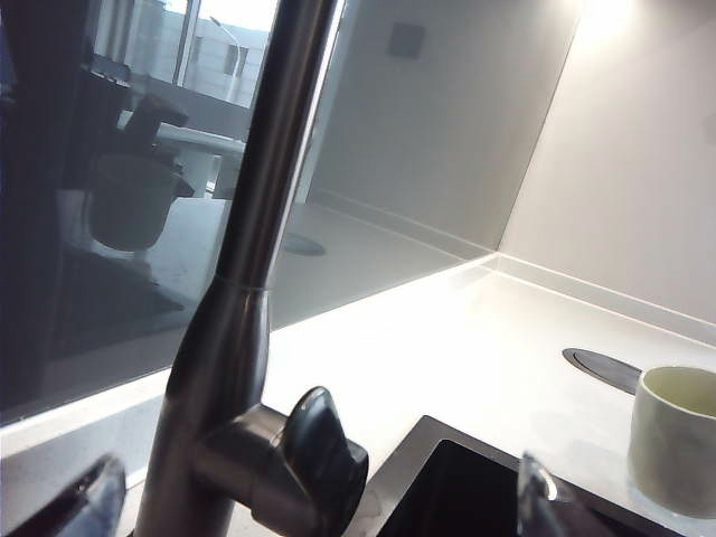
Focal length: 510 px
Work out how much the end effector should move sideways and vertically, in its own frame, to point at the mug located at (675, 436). 24.3 cm to the right, then 22.2 cm down
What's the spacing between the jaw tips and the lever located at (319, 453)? 6.4 cm
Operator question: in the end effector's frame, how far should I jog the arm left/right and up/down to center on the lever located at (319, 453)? 0.6 cm to the left, then 4.6 cm down
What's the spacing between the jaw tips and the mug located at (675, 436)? 39.5 cm
